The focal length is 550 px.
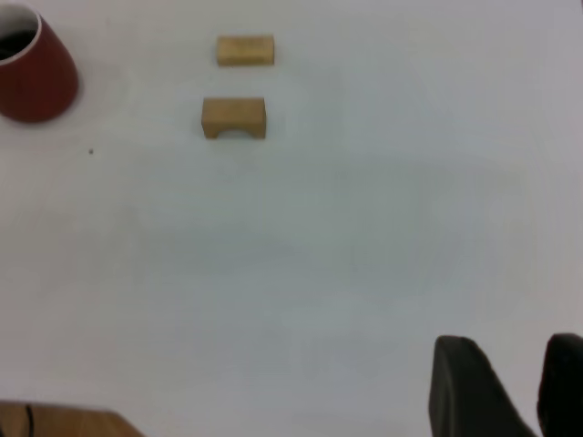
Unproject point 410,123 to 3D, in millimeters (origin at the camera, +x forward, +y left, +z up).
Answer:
(554, -123, 100)

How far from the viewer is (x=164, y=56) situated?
59.3 centimetres

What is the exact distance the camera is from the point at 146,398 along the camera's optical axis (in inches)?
17.38

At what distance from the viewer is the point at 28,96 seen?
50.7 cm

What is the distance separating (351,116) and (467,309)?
8.61 inches

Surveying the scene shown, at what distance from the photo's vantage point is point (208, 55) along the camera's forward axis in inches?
23.36

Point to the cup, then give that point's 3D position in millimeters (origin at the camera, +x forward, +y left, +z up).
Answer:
(35,77), at (505, 226, 132)

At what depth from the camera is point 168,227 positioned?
507 mm

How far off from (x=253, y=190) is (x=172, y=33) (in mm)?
215

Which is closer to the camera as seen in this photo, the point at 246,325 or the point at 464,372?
the point at 464,372

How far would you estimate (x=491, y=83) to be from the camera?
1.884 feet

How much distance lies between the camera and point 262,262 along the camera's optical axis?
0.491m

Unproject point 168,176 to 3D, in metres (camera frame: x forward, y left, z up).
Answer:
(0.531, 0.113, 0.045)

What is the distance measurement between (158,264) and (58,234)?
9.8 cm

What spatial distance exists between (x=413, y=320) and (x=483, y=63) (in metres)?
0.294

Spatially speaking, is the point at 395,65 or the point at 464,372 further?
the point at 395,65

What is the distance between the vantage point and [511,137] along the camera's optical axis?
1.789 feet

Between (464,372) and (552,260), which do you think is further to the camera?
(552,260)
